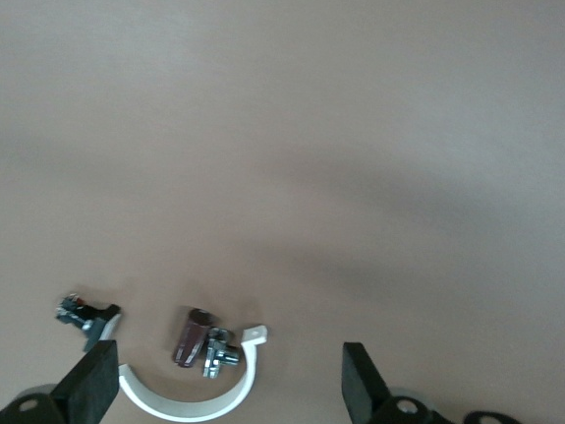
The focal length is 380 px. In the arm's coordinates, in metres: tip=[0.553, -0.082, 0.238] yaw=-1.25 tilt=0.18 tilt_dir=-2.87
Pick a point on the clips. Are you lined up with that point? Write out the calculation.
Clips: at (229, 392)
Going straight down, the gripper lands at: (245, 217)
Gap right in the image ≈ -0.026 m
Gap up in the image ≈ -0.220 m
Image right, in the arm's axes = (cos(yaw), sin(yaw)) = (cos(-1.25), sin(-1.25)) = (0.315, -0.949)
Image up, in the arm's axes = (-sin(yaw), cos(yaw)) = (0.949, 0.315)
Move = gap right · image right + gap up · image up = -0.026 · (0.315, -0.949) + (-0.220) · (0.949, 0.315) = (-0.217, -0.045) m
New position = tip + move = (0.553, -0.082) + (-0.217, -0.045) = (0.336, -0.127) m
Length of the move = √((-0.217)² + (-0.045)²) = 0.222 m
Lined up (within 0.02 m)? 0.222 ≥ 0.02, so no
